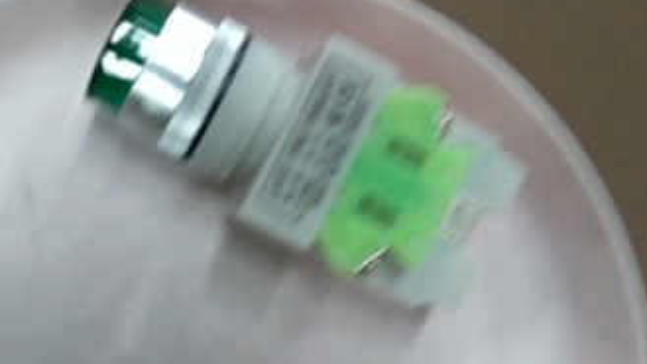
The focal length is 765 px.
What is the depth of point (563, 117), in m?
0.170
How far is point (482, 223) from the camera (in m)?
0.166
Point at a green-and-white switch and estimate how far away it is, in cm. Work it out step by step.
Pixel: (295, 154)
Edge pixels: (111, 31), (469, 224)
Apparent size = sqrt((469 - 111)^2 + (224 - 31)^2) = 407 px
Physical size ≈ 7.7 cm
Distance = focal length * physical size / apparent size = 765 * 7.7 / 407 = 14.5 cm
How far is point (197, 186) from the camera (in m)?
0.161
